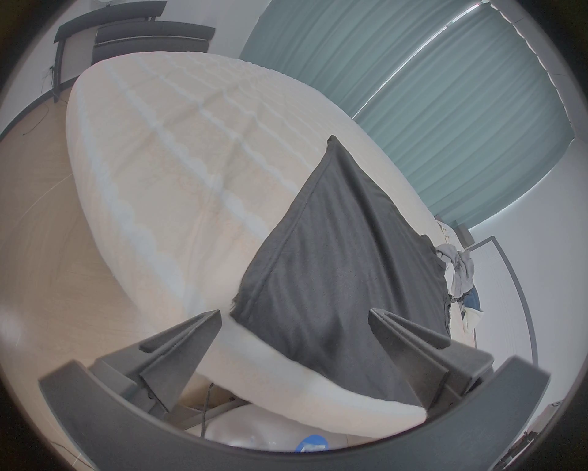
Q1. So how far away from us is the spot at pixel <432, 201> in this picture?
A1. approximately 1.308m

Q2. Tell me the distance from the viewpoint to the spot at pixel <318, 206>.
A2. approximately 0.186m

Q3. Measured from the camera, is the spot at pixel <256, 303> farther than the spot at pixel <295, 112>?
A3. no

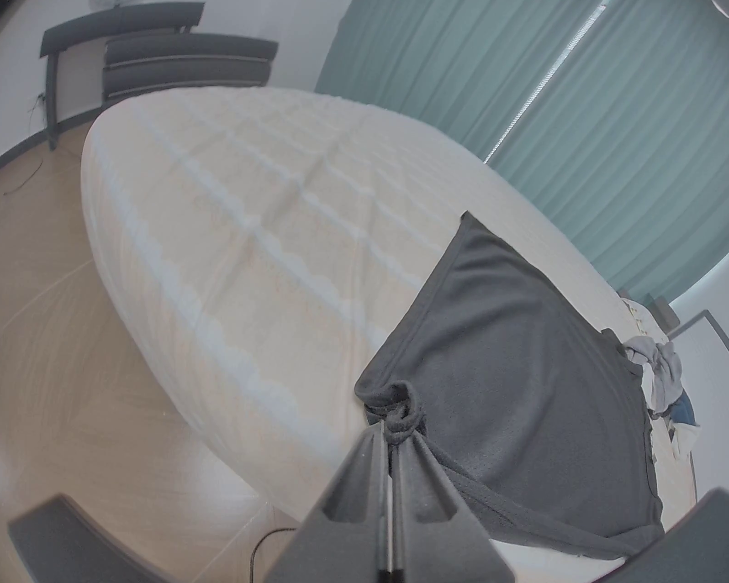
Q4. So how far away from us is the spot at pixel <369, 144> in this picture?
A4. approximately 0.424m

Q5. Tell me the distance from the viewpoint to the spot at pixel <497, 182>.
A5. approximately 0.864m

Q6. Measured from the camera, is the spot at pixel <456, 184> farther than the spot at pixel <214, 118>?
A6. yes

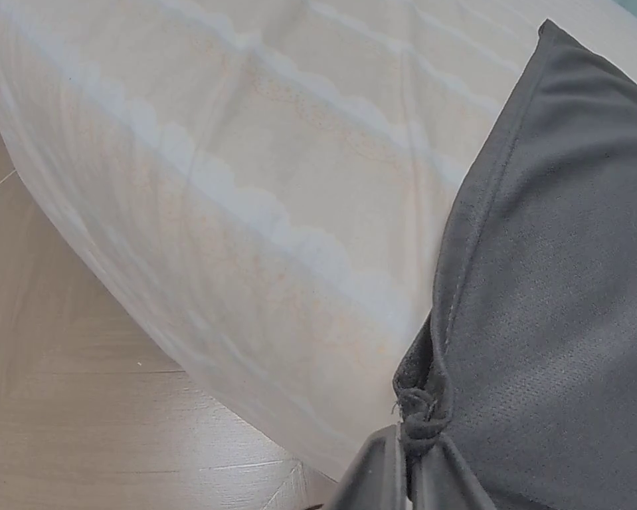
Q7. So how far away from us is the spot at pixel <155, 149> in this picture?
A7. approximately 0.151m

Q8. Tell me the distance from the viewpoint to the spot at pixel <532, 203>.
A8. approximately 0.143m

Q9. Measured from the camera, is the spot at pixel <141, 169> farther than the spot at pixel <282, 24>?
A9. no

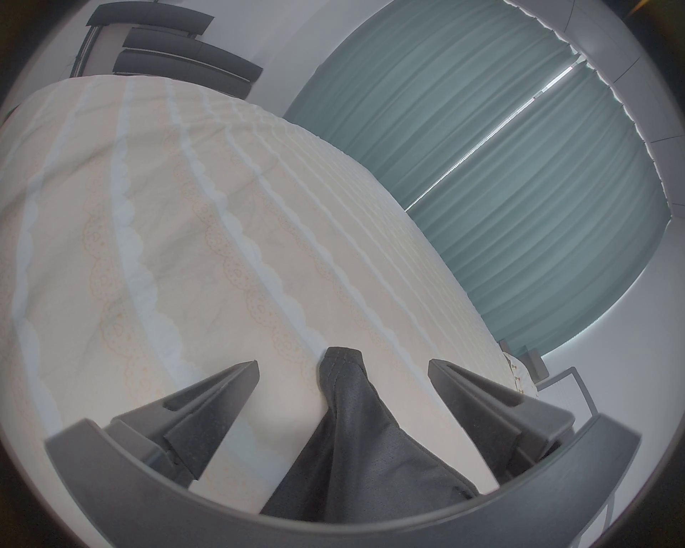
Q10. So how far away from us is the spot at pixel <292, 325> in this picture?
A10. approximately 0.125m

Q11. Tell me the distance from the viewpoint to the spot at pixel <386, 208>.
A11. approximately 0.642m

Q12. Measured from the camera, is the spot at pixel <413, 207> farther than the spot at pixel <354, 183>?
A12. yes

